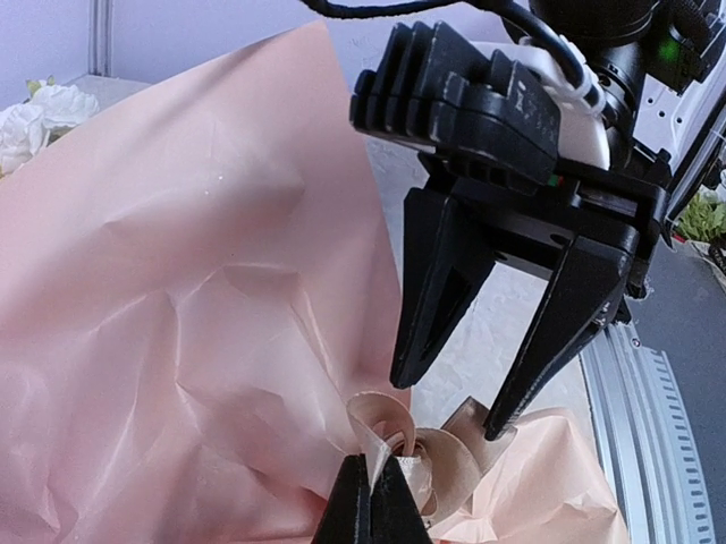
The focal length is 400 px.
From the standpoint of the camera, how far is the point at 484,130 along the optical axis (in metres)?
0.068

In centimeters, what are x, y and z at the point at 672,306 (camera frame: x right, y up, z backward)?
(38.8, -4.2, -40.1)

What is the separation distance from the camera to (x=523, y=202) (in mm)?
129

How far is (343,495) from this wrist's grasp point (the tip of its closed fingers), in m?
0.023

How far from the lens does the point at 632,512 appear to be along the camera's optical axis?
199mm

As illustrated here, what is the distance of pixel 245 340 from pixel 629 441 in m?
0.287

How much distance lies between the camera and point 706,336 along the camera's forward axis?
0.376m

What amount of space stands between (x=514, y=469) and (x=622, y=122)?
15.6 cm

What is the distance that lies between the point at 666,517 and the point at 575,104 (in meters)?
0.300

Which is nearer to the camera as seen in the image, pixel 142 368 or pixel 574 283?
pixel 574 283

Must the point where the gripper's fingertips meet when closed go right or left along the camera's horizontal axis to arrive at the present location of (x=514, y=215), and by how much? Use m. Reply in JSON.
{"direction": "right", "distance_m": 0.051}

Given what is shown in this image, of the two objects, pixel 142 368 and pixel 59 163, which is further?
pixel 142 368

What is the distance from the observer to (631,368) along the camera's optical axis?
30.2cm

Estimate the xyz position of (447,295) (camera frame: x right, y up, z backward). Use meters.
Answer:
(0.033, -0.009, -0.156)

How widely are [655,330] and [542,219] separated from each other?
0.354m

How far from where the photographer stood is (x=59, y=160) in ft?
0.339

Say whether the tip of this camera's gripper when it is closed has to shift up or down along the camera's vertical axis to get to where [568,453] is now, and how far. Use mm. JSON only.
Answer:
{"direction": "down", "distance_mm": 27}

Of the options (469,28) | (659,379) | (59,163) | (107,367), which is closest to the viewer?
(59,163)

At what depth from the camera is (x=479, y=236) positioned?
156mm

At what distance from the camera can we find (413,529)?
0.202ft

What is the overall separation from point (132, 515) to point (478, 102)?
0.174 metres

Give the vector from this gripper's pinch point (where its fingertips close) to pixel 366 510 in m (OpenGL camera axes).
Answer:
(-0.001, 0.002, 0.022)

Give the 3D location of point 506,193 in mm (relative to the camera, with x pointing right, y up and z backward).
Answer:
(50, 28, -133)

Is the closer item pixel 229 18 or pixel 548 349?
pixel 548 349

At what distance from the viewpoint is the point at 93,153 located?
4.35 inches

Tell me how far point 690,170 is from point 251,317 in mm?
708

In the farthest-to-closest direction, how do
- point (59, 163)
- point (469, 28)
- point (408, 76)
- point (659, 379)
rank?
1. point (469, 28)
2. point (659, 379)
3. point (59, 163)
4. point (408, 76)
